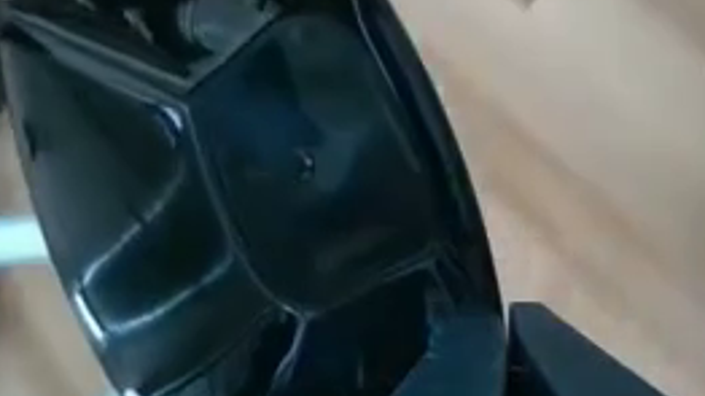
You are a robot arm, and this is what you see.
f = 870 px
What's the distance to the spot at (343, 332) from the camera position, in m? 0.128
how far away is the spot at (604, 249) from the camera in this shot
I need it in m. 0.277
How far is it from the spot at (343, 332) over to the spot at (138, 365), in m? 0.039
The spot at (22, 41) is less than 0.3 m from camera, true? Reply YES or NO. YES.
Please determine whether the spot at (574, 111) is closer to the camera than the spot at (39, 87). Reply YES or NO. NO.
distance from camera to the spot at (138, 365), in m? 0.148
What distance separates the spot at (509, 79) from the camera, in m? 0.295
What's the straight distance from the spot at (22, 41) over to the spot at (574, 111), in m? 0.181
